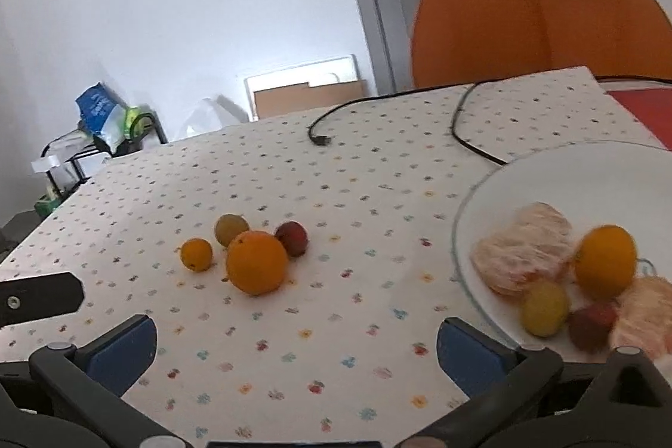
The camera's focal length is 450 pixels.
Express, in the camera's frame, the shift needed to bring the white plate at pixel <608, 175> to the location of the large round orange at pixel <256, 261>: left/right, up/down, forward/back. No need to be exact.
left: 23 cm, then down: 5 cm, then forward: 3 cm
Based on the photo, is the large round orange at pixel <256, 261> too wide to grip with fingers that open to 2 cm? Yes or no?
yes
